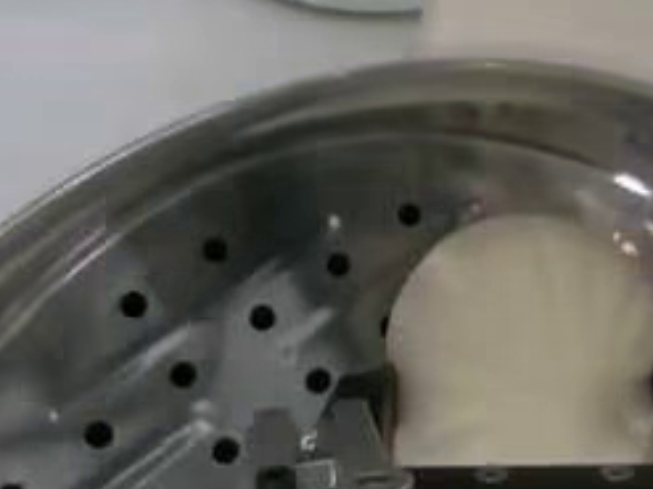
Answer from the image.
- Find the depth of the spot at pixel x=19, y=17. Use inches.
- About 16 in.
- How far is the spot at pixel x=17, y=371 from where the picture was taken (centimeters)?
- About 26 cm.
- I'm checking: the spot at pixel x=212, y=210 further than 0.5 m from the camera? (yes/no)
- No.
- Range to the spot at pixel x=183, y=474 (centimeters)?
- About 27 cm.
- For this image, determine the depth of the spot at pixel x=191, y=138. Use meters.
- About 0.25 m.
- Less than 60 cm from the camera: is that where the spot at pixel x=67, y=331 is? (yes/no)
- Yes.
